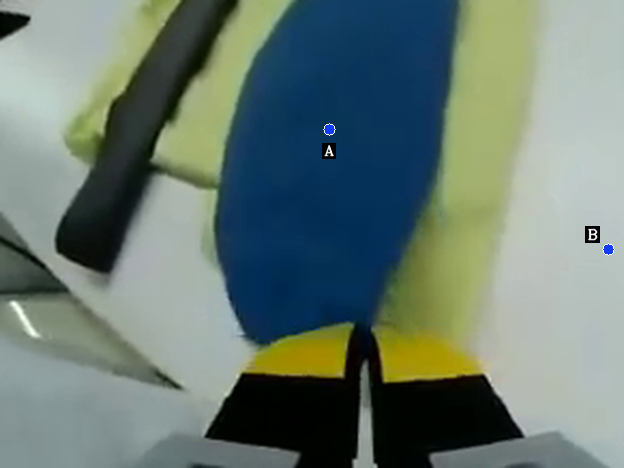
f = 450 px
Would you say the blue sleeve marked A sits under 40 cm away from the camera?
Yes
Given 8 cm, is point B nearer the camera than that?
No
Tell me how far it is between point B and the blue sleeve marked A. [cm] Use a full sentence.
Point B and the blue sleeve marked A sit about 11.9 cm from each other.
